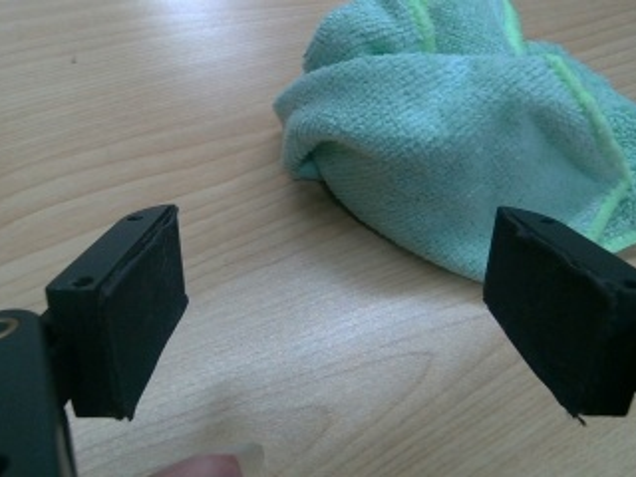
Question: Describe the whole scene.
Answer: The view looks down at a pale surface with a wood-grain pattern, where a teal cloth with brighter green stitching lies bunched up toward the top right. Two black gripper jaws reach in from the left and right sides, with nothing held between them. A small part of something pinkish shows at the bottom edge.

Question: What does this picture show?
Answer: A crumpled teal cloth lies on a light wood-grain surface, with the black jaws of a gripper open in front of it.

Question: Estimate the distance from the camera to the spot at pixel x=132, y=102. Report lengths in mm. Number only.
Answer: 205

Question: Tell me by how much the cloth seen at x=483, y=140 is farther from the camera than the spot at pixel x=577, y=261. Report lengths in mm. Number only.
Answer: 51

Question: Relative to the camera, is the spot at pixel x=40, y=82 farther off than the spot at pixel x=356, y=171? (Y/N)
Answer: Y.

